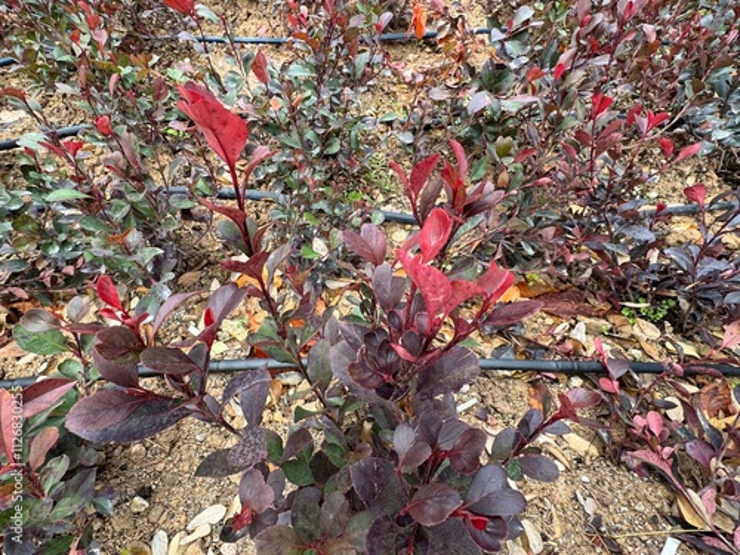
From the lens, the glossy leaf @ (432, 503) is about 405 millimeters away.
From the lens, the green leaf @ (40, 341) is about 516 millimeters away.
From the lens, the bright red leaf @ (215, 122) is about 338 millimeters away.
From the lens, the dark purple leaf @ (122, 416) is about 409 millimeters away.
